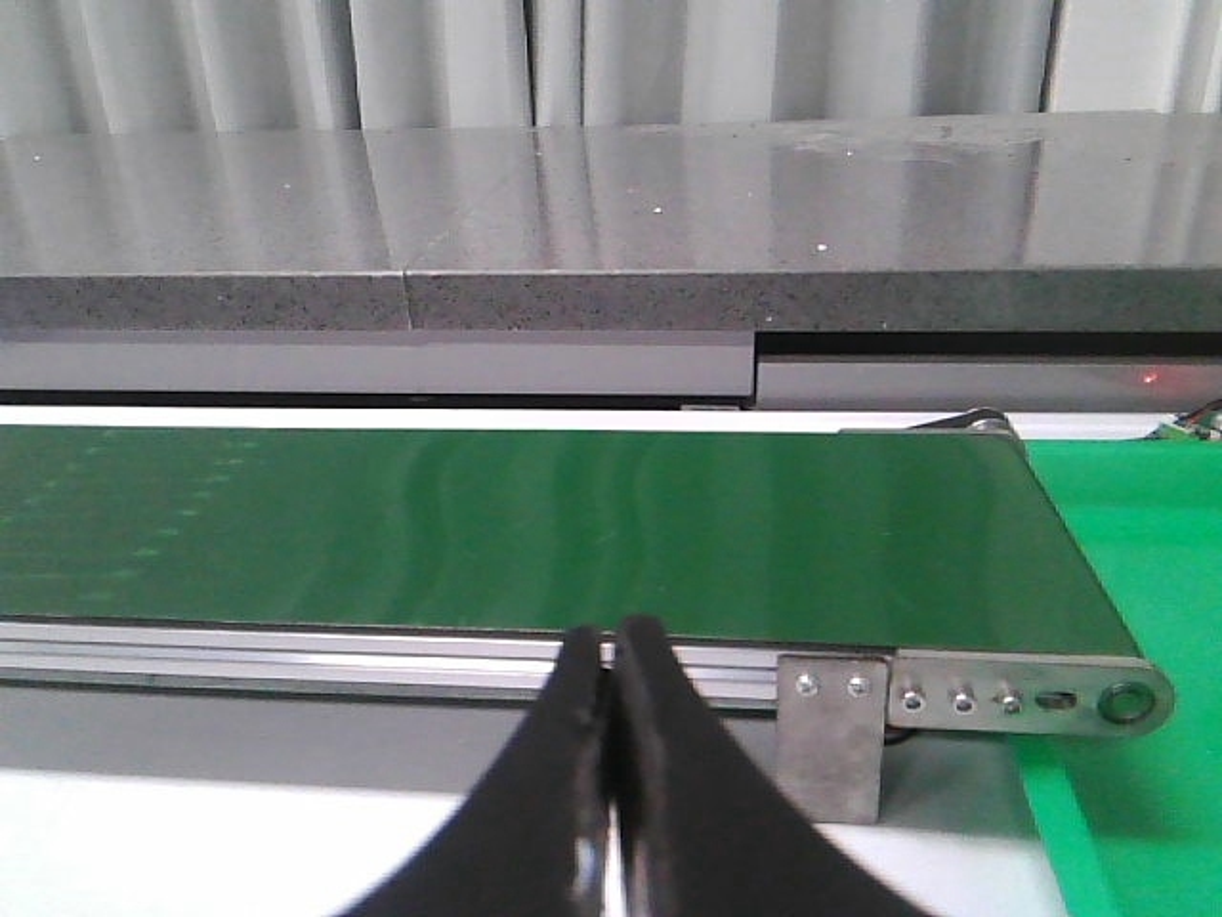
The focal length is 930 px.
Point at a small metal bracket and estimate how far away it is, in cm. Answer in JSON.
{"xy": [829, 696], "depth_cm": 29.3}
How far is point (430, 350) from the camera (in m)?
0.614
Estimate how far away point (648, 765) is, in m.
0.082
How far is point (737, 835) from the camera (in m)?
0.070
